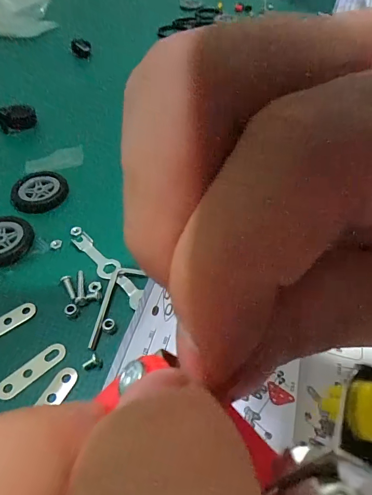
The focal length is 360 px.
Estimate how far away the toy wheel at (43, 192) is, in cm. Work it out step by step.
Edges: (10, 192), (68, 192)
Physical size ≈ 4.1 cm
Apparent size = 68 - 10 = 58 px
Distance from the camera = focal length * physical size / apparent size = 360 * 4.1 / 58 = 25.4 cm
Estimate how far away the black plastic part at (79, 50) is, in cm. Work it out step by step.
Edges: (70, 48), (91, 48)
Physical size ≈ 2.3 cm
Apparent size = 91 - 70 = 21 px
Distance from the camera = focal length * physical size / apparent size = 360 * 2.3 / 21 = 39.4 cm
